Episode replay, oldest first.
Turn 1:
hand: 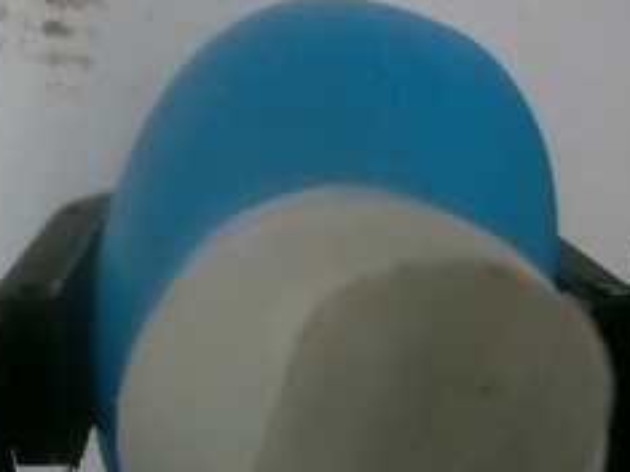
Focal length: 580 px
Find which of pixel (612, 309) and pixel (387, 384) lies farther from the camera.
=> Pixel (612, 309)
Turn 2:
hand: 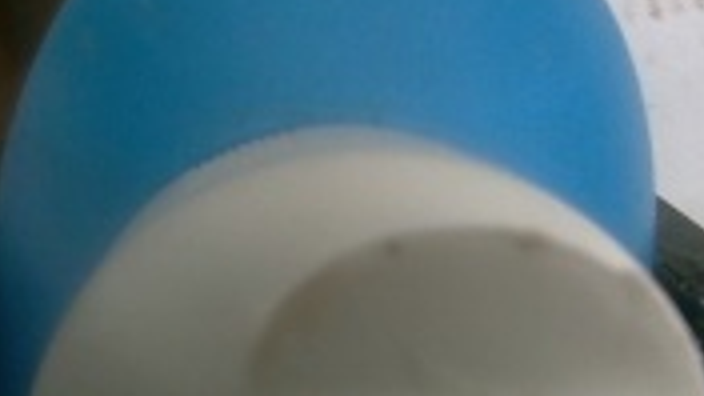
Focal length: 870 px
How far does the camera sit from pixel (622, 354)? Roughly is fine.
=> ~62 millimetres
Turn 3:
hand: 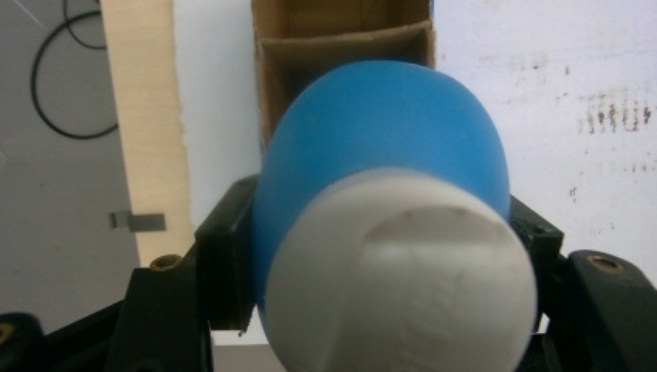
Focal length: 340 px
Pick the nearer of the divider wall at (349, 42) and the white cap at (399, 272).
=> The white cap
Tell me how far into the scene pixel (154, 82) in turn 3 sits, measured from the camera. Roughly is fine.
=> ~370 millimetres
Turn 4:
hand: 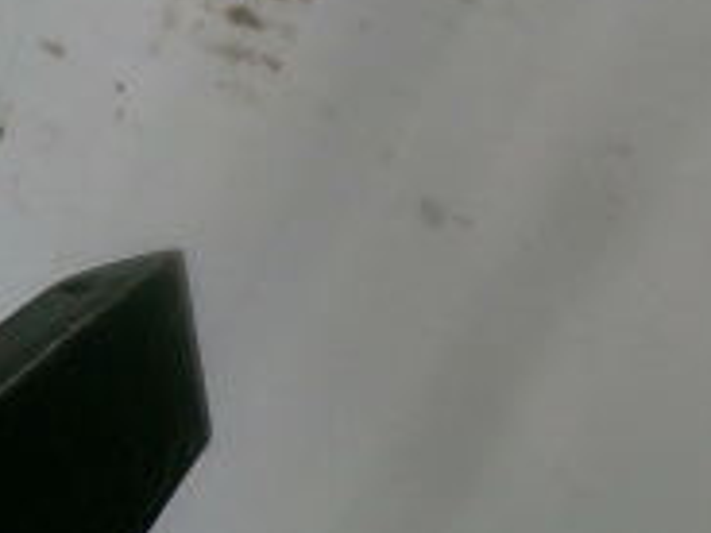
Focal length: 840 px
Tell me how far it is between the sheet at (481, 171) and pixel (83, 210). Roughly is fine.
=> ~125 millimetres
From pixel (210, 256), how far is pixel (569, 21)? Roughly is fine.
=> ~132 millimetres
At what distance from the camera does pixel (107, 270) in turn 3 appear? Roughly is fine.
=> ~1087 millimetres
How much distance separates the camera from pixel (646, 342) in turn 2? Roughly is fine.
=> ~63 millimetres
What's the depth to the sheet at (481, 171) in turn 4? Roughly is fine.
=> ~251 millimetres
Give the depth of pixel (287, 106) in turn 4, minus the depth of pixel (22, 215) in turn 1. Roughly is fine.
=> 46 millimetres
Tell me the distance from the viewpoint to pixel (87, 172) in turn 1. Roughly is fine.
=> ~215 millimetres
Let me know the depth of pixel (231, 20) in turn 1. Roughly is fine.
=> ~209 millimetres
